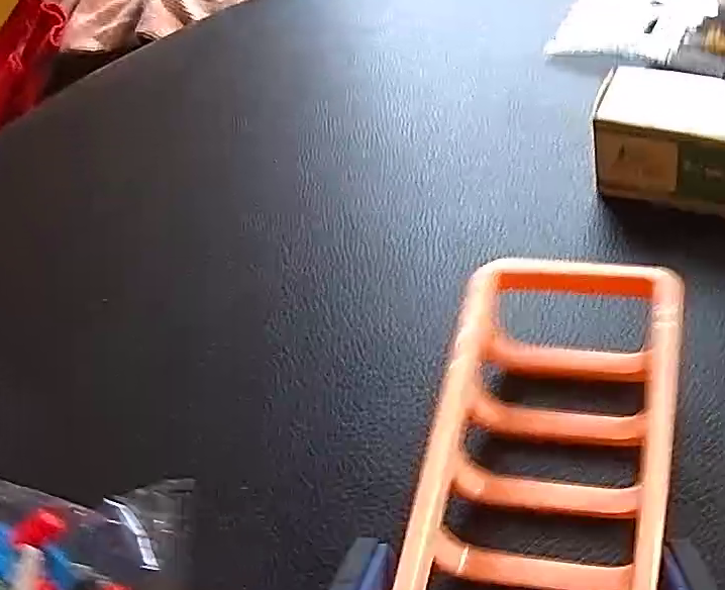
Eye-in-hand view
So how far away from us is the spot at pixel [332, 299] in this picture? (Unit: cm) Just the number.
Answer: 19.8
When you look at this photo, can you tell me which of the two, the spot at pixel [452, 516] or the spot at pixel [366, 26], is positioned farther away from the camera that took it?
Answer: spot at pixel [366, 26]
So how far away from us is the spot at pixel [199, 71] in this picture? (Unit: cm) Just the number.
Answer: 36.0
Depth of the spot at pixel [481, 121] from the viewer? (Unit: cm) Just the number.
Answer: 23.4
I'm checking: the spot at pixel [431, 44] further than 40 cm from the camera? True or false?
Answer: False
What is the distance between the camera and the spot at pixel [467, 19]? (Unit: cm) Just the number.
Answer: 29.7
